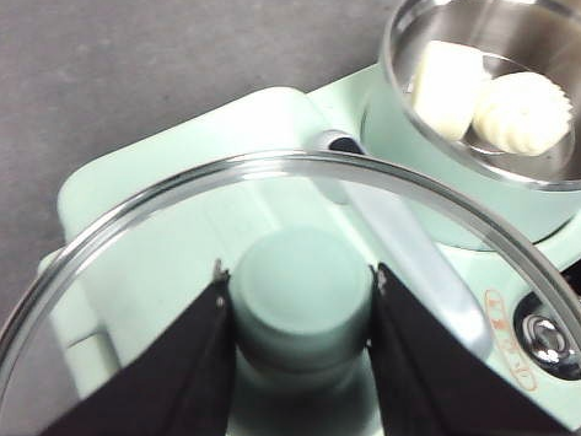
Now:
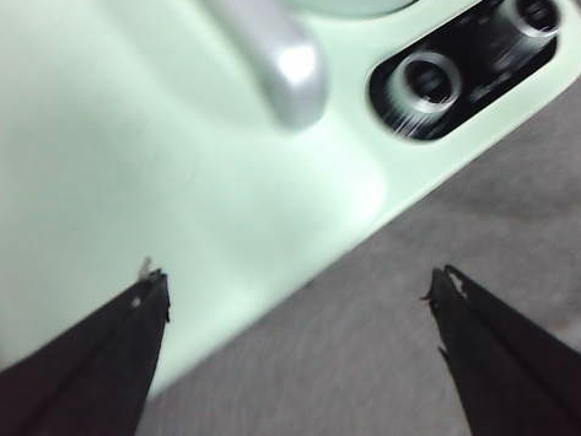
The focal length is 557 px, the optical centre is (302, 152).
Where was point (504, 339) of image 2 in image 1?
on the gripper
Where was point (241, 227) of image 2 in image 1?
out of view
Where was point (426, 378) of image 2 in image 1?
out of view
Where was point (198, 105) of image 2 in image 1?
hidden
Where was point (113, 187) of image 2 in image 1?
hidden
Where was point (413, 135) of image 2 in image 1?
[559, 370]
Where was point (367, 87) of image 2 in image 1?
[513, 319]
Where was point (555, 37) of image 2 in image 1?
out of view
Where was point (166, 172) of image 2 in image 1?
hidden
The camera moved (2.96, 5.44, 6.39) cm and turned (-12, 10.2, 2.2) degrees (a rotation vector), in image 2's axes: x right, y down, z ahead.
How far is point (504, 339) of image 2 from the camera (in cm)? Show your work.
Same point in image 1: it moves with the camera, so can't triangulate
Depth by eye ≈ 8.8 cm
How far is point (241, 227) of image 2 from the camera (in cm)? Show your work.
Same point in image 1: out of view, so can't triangulate
Depth by eye ≈ 21.6 cm
